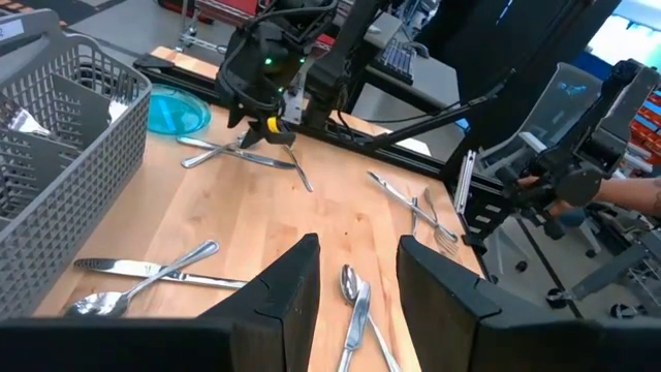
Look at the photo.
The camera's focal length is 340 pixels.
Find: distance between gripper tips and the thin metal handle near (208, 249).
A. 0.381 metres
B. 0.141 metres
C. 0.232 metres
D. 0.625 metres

A

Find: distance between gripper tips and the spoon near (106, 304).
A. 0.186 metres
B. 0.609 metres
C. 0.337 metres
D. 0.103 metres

C

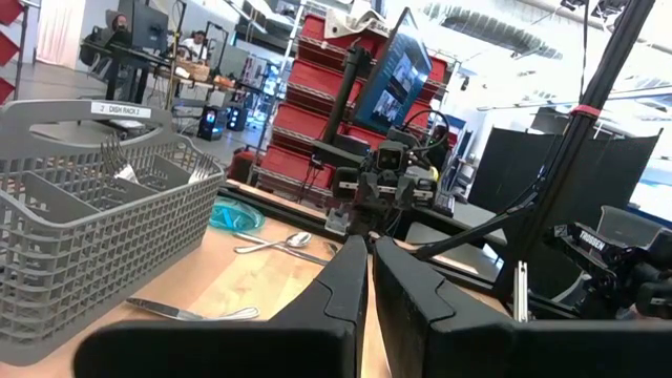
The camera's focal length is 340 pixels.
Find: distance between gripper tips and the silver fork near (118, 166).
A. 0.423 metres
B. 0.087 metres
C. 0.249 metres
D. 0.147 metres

A

